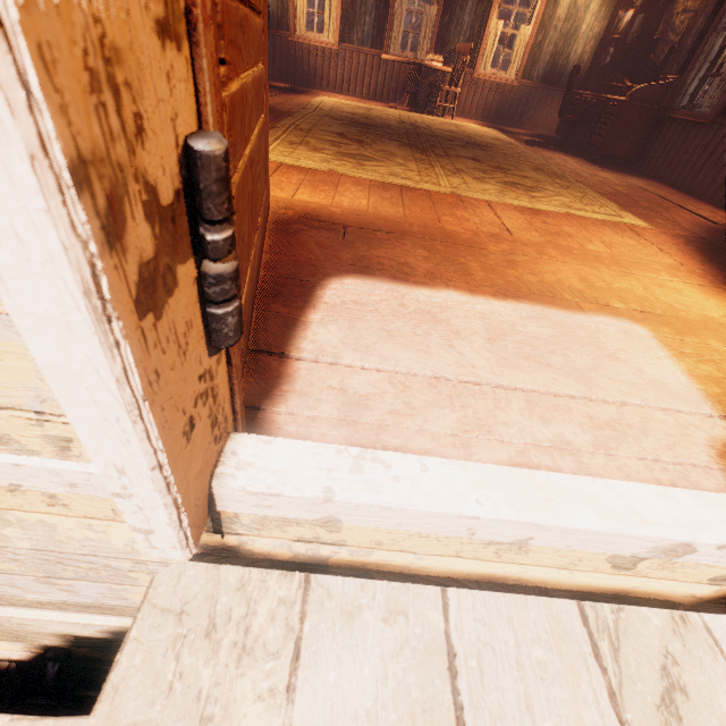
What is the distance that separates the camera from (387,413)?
1.03m

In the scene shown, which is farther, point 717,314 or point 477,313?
point 717,314

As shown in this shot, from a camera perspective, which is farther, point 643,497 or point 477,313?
point 477,313

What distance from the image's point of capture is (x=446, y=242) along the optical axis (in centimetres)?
213

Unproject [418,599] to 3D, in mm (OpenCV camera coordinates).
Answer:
(122, 522, 802)

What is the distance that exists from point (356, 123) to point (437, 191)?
9.14 ft

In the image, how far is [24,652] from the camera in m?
1.72

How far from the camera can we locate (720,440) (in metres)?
1.16

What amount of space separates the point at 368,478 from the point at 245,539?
38 centimetres

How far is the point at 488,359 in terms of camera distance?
130cm

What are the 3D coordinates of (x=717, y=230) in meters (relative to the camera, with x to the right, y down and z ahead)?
(3.38, -1.26, 3.46)

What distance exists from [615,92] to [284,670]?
371 inches

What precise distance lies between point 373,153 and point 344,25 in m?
6.47

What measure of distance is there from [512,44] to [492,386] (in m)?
59.4

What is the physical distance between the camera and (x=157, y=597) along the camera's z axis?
2.40ft

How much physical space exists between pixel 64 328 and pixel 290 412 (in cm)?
67

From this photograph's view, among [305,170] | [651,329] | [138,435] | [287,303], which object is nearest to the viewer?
[138,435]

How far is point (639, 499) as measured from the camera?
2.68 feet

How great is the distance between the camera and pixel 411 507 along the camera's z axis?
73cm

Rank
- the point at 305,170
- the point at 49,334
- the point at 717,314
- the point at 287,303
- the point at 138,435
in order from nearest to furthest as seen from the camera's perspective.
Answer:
1. the point at 49,334
2. the point at 138,435
3. the point at 287,303
4. the point at 717,314
5. the point at 305,170

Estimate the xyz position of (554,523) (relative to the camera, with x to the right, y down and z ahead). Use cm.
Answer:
(40, 33, 75)

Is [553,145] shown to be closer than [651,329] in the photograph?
No

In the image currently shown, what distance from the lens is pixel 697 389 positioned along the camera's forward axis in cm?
136
